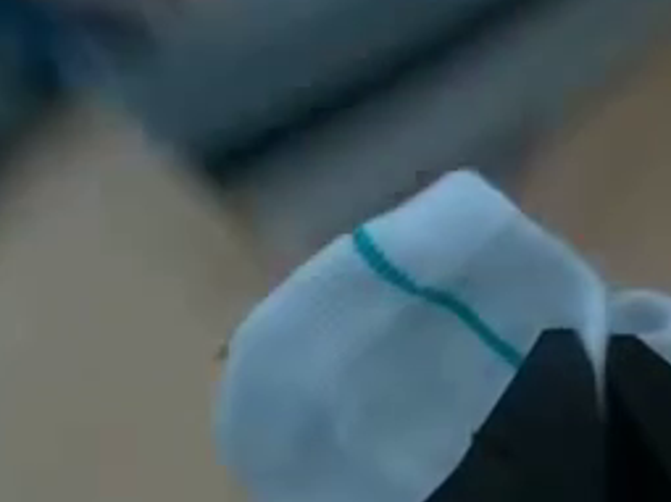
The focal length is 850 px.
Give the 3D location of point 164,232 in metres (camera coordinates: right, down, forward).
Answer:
(-0.084, -0.010, 0.469)

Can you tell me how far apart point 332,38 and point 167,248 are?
0.845 feet

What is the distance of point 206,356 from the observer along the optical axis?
17.16 inches

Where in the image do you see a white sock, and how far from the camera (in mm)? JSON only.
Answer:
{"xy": [390, 369], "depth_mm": 128}

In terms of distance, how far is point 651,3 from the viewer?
378mm

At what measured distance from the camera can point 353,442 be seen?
130 mm

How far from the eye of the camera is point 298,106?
0.829 ft

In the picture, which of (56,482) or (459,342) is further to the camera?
(56,482)

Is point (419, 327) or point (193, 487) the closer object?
point (419, 327)

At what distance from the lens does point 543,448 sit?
7.2 centimetres

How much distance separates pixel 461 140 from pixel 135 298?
192mm

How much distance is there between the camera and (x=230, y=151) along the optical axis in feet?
0.844

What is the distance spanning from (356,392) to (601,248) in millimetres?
297

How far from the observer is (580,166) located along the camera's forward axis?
416 millimetres

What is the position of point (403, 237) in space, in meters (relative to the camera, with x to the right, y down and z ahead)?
(0.010, -0.002, 0.123)

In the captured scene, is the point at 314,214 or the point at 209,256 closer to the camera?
the point at 314,214

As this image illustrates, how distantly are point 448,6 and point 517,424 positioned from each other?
191 mm

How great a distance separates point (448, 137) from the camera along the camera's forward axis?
1.160ft
